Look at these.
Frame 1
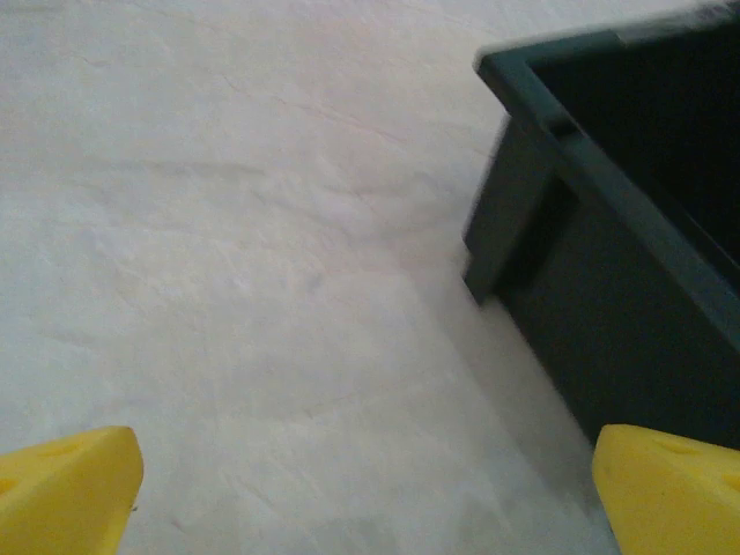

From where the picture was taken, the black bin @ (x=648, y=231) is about 0.09 m away.
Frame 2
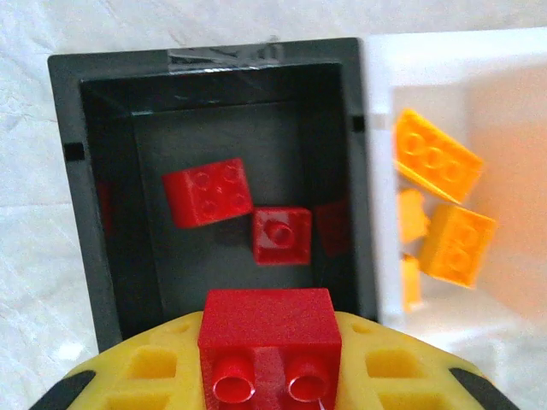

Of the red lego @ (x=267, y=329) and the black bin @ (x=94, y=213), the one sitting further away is the black bin.
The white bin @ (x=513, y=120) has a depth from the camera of 0.20 m.
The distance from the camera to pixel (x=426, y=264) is 0.22 m.
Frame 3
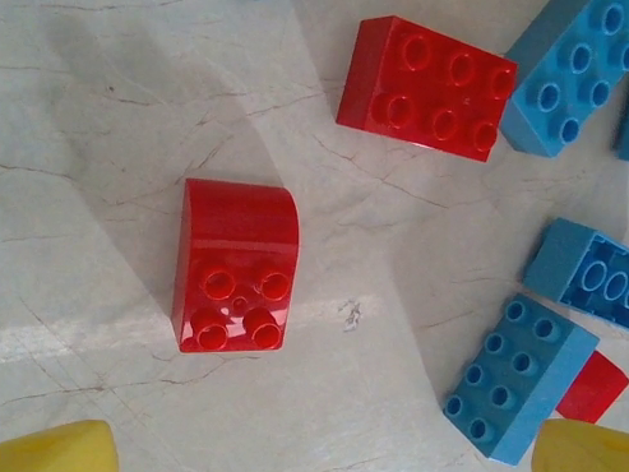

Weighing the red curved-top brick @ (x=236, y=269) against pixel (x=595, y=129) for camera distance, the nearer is the red curved-top brick @ (x=236, y=269).
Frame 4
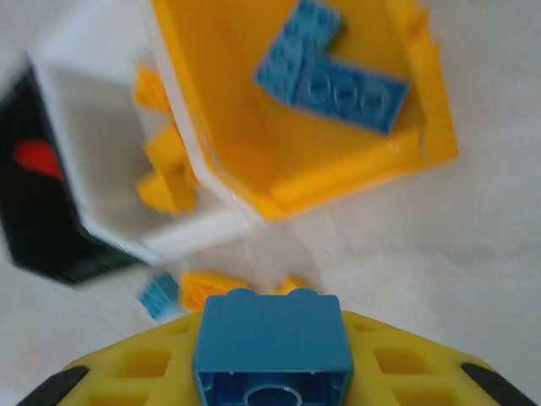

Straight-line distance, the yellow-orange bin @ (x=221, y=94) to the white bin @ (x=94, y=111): 0.13 m.
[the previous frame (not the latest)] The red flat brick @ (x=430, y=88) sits 0.15 m from the camera.
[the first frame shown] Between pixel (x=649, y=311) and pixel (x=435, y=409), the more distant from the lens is pixel (x=435, y=409).
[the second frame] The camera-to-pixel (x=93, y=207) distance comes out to 0.13 m.
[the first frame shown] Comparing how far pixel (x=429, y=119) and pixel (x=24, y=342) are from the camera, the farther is pixel (x=429, y=119).
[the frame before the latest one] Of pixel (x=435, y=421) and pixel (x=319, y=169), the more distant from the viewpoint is pixel (x=435, y=421).
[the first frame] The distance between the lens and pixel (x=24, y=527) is 0.06 m.
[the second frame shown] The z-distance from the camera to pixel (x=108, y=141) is 0.15 m.
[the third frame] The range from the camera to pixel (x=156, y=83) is 0.14 m.
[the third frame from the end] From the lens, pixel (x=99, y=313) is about 0.13 m away.
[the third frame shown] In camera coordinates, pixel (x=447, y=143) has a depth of 0.16 m.
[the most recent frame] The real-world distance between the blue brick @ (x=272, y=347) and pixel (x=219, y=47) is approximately 0.21 m.
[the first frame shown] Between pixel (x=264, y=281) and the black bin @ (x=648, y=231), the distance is 0.12 m.
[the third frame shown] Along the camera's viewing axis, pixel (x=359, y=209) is 0.17 m out.
